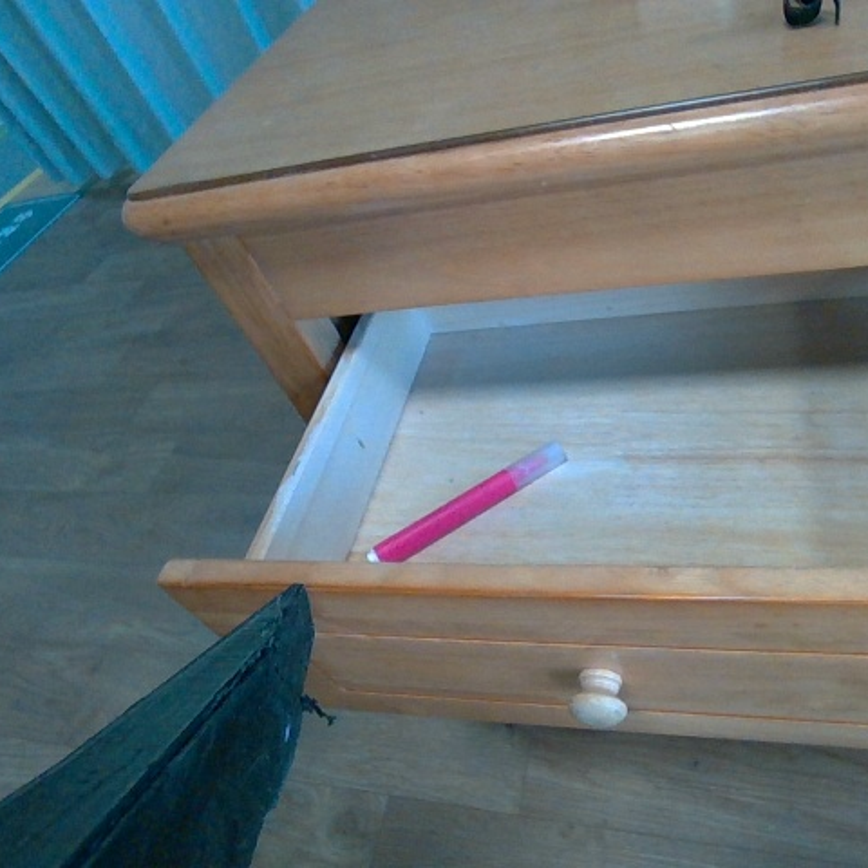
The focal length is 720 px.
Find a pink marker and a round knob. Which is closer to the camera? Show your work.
Pink marker: pixel (465, 505), depth ≈ 42.1 cm
Round knob: pixel (601, 695), depth ≈ 29.1 cm
Depths: 29.1 < 42.1
Closer to the camera: round knob
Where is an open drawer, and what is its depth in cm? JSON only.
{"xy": [679, 606], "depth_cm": 24.9}
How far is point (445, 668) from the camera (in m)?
0.326
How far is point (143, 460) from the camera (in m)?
1.057
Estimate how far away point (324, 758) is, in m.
0.673
